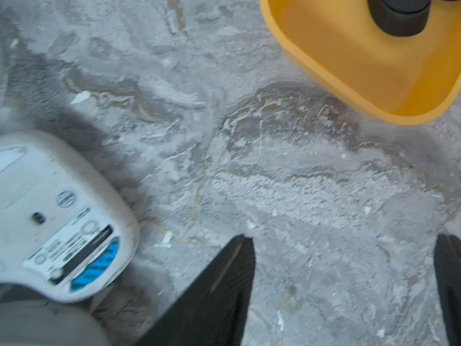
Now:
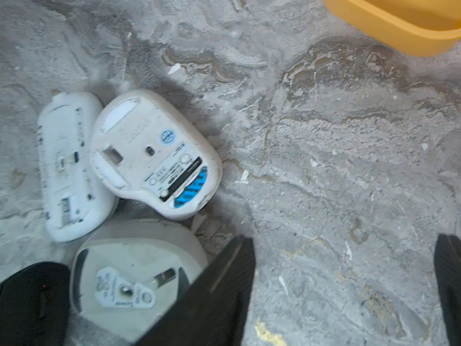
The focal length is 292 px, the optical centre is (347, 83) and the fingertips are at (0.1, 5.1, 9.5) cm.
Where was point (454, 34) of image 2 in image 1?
[415, 120]
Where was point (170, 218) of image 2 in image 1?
[63, 302]
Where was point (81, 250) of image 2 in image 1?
out of view
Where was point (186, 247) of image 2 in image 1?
[81, 342]
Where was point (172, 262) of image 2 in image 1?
out of view
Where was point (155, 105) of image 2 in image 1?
[49, 156]
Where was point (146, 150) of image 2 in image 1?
[33, 217]
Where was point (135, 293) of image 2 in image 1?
out of view
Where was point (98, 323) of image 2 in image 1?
out of view
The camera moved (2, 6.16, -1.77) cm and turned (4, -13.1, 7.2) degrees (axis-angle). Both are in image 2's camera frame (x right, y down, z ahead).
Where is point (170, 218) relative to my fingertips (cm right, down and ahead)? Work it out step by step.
Same point in image 1: (63, 302)
Lens distortion: small
Without the rotation = (63, 302) rotated by (-4, 13.1, -7.2) degrees = (185, 323)
Parallax in y = 323 - 218 = 105 px
Pixels from centre = 323 - 83 = 240 px
Depth = (focal length * move down - pixels from centre * move ahead) / parallax = (292 * 6.16 - 240 * (-1.77)) / 105 = (1798.72 - (-424.8)) / 105 = 2223.52 / 105 = 21.2 cm
Right of the camera: about -12.8 cm
Down from the camera: about 9.1 cm
From the fingertips = (right, down, depth) - fingertips = (-12.8, 9.1, 21.2) - (0.1, 5.1, 9.5) = (-12.9, 4.0, 11.7) cm
Would closing now pinch that exact spot? no
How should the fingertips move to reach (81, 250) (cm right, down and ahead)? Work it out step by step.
Same point in image 1: out of view, so can't triangulate
Depth: about 20.0 cm
Right of the camera: about -18.2 cm
Down from the camera: about 10.7 cm
From the fingertips = (right, down, depth) - fingertips = (-18.2, 10.7, 20.0) - (0.1, 5.1, 9.5) = (-18.3, 5.6, 10.5) cm
Would closing now pinch that exact spot? no
